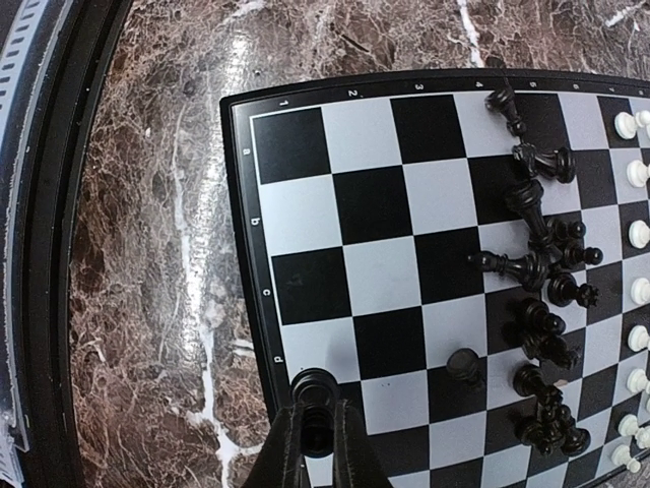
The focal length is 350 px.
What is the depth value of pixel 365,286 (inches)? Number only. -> 5.9
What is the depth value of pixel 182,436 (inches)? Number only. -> 6.9
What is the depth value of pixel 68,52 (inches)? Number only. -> 6.6
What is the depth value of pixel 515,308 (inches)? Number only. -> 5.8
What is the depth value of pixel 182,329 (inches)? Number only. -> 6.8
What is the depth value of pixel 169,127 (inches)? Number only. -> 6.6
